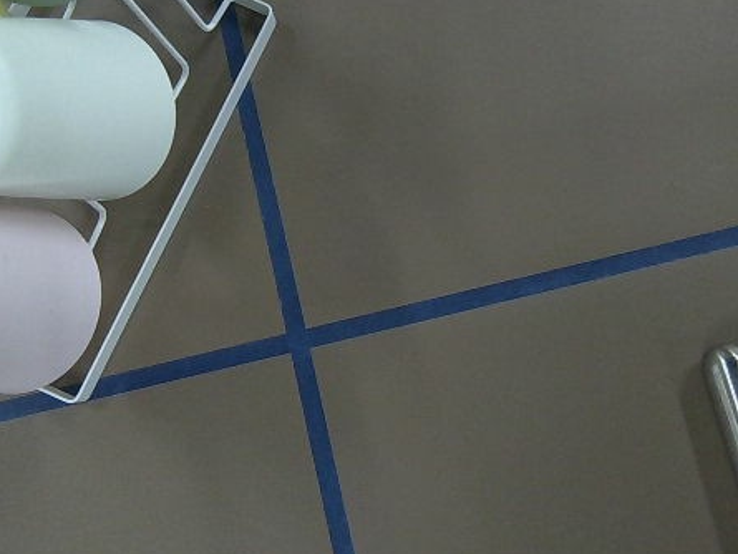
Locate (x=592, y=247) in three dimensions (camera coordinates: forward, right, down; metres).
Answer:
(0.391, 0.113, -0.015)

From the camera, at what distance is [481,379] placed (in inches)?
15.15

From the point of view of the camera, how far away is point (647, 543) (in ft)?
1.223

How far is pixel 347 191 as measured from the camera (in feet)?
1.308

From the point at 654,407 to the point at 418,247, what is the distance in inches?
5.46

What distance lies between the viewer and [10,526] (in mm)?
383

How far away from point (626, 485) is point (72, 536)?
0.269 meters

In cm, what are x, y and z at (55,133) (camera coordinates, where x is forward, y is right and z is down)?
(26.1, -10.7, -4.9)

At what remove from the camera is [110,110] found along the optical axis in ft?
0.923

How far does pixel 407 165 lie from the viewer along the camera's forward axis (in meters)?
0.399

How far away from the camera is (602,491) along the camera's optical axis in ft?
1.235

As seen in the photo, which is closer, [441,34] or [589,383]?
[589,383]

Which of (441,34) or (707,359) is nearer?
(707,359)

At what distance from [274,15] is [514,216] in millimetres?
169

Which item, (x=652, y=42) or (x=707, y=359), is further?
(x=652, y=42)

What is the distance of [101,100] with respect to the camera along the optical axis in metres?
0.277

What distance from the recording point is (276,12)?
41.2 cm

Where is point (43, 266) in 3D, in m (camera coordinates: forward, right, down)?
(0.281, -0.118, -0.004)

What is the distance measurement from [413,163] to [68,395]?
209mm

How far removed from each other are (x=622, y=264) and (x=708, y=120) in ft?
0.294

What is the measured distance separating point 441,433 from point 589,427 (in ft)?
0.236
